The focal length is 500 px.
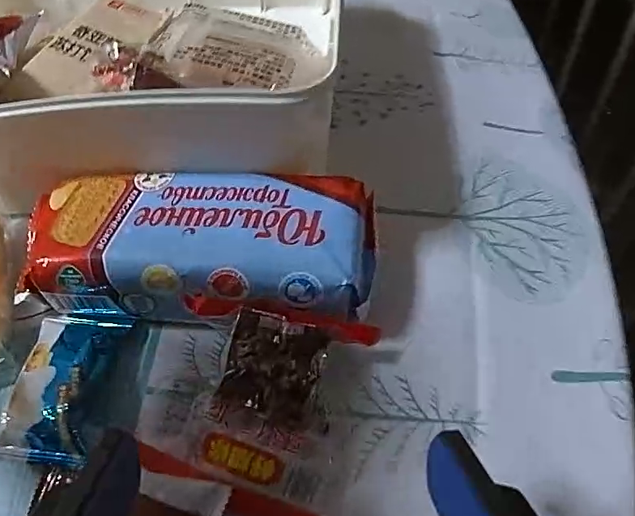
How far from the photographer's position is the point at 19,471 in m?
0.183

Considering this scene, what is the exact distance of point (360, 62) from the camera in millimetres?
345

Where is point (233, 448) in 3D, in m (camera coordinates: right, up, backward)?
(-0.032, -0.074, -0.182)

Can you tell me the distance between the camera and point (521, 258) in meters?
0.251

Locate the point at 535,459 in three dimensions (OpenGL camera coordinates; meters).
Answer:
(0.098, -0.086, -0.192)

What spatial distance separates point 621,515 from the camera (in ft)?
0.572

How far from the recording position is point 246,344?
19.7cm

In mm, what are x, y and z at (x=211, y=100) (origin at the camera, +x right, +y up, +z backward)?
(-40, 61, -183)

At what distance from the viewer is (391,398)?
0.209 meters

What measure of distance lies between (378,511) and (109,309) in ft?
0.483

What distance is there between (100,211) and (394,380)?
153 mm

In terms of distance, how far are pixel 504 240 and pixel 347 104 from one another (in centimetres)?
13.5

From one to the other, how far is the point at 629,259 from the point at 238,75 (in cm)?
38.7

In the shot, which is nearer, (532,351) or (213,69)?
(532,351)

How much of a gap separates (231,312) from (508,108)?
242mm

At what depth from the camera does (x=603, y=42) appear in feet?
1.536

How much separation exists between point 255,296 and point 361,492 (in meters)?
0.091

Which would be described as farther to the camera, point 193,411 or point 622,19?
point 622,19

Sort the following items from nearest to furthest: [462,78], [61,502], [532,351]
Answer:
[61,502] → [532,351] → [462,78]

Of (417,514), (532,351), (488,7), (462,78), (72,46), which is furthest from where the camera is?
(488,7)

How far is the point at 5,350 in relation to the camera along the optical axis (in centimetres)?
20.3

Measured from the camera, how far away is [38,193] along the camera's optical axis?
243 millimetres

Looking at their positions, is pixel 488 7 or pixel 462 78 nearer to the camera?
pixel 462 78
